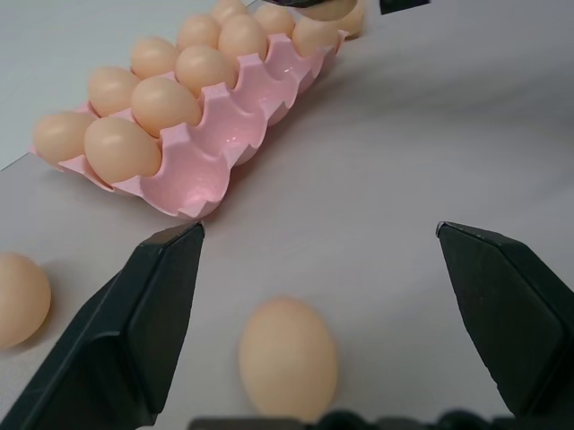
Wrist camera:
the loose egg at <287, 361> depth value (centimetres)	13
front-most of the spot at <504, 351>, the spot at <206, 116>	spot at <504, 351>
front-most of the spot at <166, 144>, the spot at <89, 307>	spot at <89, 307>
spatial distance the spot at <116, 140> to the loose egg at <287, 361> (centimetres)	16
viewer distance to the spot at <259, 405> (centimetres)	13
